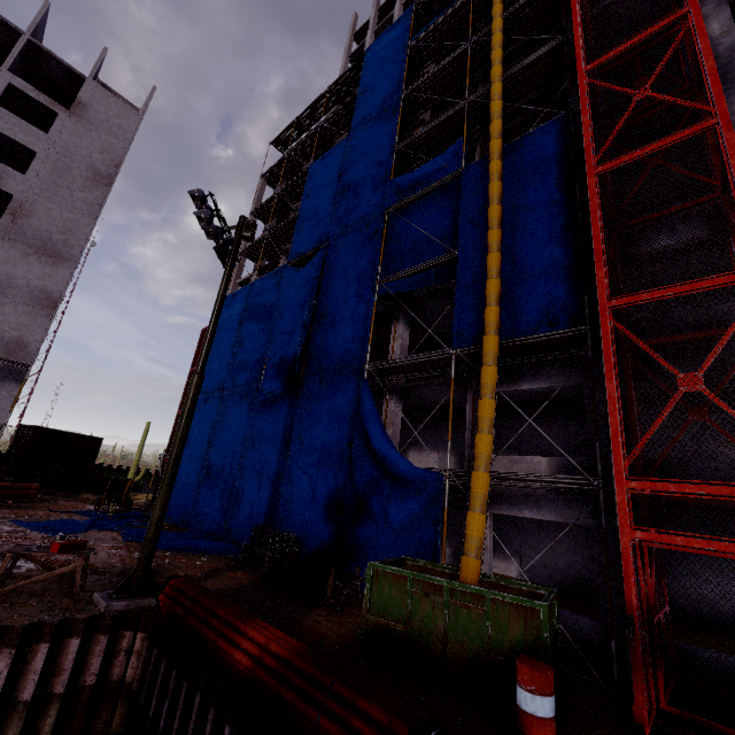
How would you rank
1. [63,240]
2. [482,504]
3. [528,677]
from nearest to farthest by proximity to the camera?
[528,677], [482,504], [63,240]

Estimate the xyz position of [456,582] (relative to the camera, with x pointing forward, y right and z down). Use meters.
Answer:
(7.23, 1.75, 4.24)

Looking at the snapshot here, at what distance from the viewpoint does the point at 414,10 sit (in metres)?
22.6

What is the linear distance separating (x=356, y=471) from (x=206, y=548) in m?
7.69

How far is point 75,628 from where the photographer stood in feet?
24.4

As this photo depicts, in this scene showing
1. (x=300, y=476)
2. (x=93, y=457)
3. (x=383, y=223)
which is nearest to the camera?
(x=300, y=476)

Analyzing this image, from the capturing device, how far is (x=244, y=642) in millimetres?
6078

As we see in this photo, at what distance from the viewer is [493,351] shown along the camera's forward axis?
10.6 meters

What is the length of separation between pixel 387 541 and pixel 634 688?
6.57 meters

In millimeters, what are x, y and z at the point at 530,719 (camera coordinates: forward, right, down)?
(5457, 2413, 5227)

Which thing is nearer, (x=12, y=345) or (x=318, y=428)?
(x=318, y=428)

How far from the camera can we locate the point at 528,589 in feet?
26.4

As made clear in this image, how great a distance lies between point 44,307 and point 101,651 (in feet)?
90.2

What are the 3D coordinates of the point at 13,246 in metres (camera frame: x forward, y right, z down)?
(25.41, -24.49, -8.38)

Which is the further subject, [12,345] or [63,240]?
[63,240]

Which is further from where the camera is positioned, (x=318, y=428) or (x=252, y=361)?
(x=252, y=361)

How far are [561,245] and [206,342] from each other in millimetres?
10985

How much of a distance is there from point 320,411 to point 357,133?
1722 centimetres

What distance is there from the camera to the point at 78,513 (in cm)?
2034

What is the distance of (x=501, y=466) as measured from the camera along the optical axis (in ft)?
39.2

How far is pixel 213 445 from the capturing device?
21719 mm

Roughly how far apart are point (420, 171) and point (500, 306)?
8552 mm

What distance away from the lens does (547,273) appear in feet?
36.0
